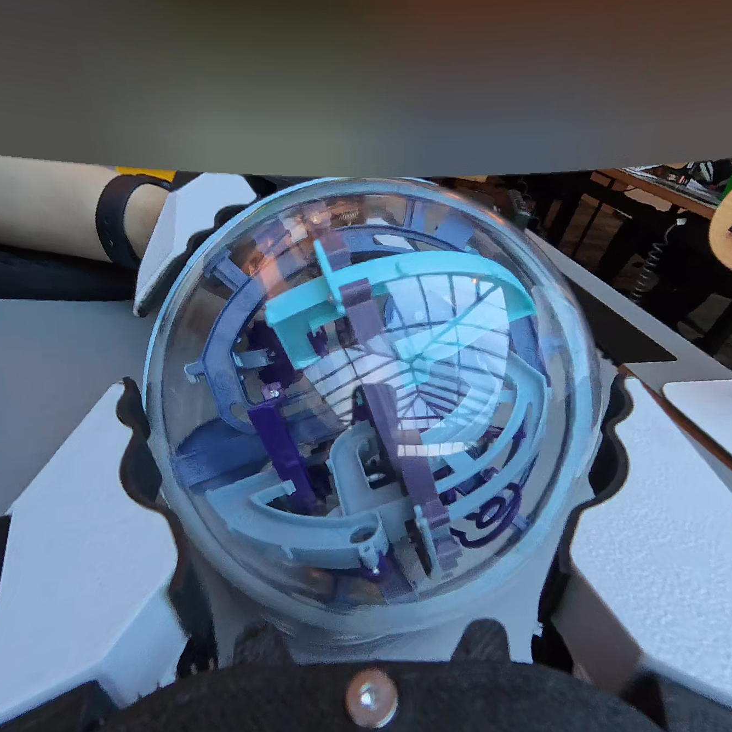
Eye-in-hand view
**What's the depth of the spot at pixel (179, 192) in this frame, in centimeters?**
Around 18.9 centimeters.

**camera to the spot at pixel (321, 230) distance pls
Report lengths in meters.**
Its depth is about 0.129 meters.

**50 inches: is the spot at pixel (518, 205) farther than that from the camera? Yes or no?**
no

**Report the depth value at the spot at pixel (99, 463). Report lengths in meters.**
Maybe 0.090 meters.

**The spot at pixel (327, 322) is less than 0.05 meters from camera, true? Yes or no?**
no

